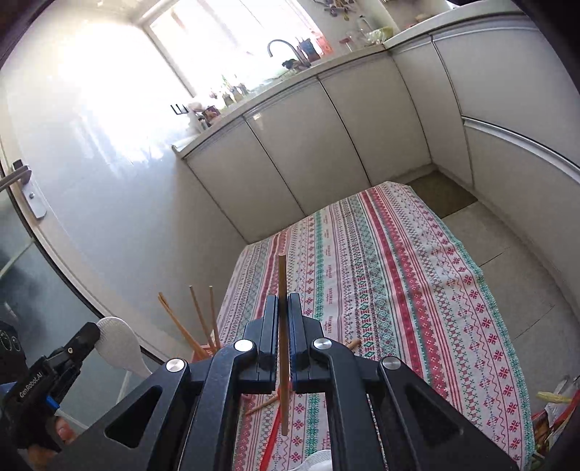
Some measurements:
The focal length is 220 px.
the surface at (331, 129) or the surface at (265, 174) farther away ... surface at (265, 174)
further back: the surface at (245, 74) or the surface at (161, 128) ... surface at (245, 74)
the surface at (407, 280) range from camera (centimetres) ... 35.9
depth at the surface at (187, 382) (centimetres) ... 6.2
